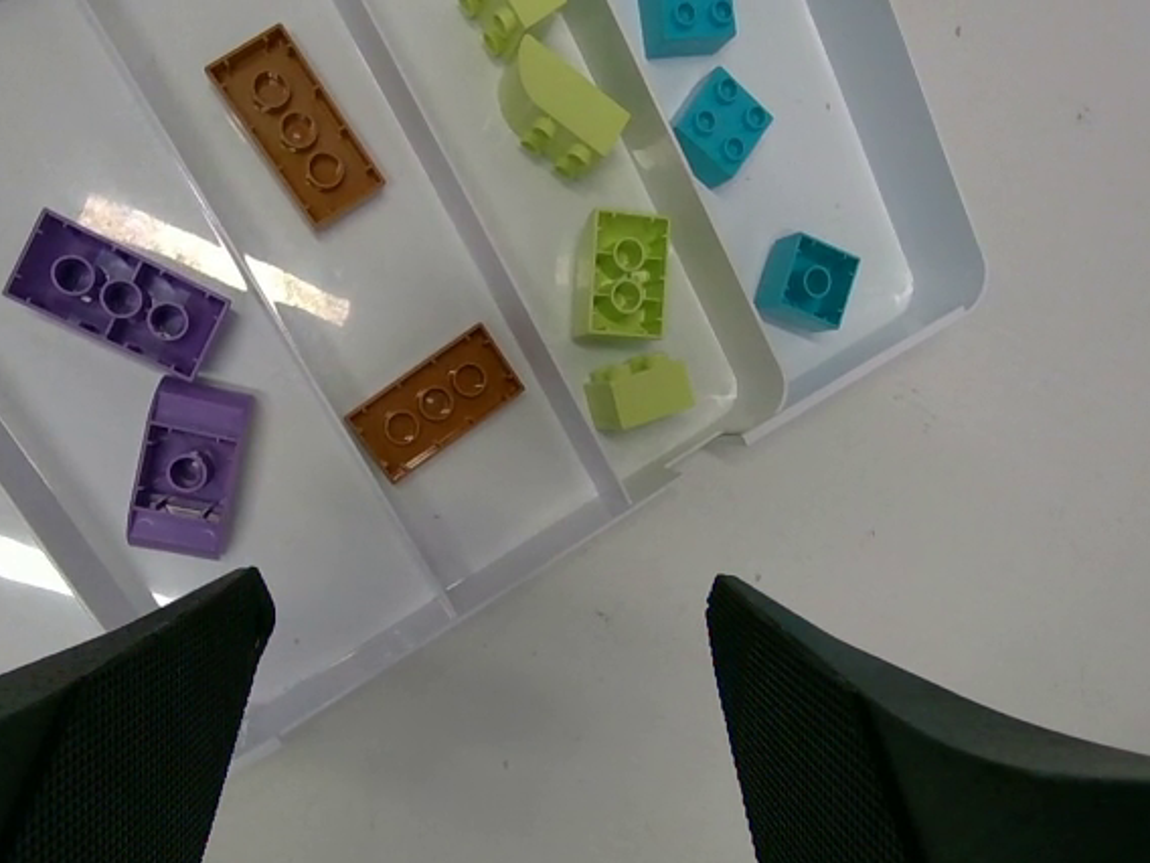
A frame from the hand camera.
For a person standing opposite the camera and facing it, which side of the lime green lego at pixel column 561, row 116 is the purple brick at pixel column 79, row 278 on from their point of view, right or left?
right

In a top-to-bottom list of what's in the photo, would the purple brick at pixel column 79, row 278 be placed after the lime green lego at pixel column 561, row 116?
yes

